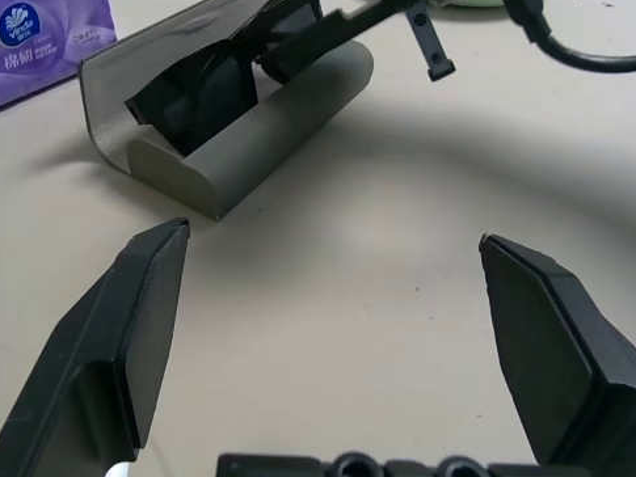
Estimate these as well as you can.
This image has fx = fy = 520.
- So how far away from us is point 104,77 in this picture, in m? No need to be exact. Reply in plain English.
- The range from the camera to point 104,77 is 0.25 m.
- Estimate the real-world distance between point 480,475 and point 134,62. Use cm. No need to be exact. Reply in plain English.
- distance from point 480,475 to point 134,62 is roughly 26 cm
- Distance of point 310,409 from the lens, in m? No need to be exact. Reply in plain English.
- The depth of point 310,409 is 0.18 m.
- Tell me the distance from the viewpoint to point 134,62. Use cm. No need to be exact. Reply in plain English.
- The distance between the lens and point 134,62 is 26 cm.
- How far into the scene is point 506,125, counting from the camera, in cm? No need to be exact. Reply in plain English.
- Point 506,125 is at a depth of 30 cm.
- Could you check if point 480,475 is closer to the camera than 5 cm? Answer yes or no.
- no
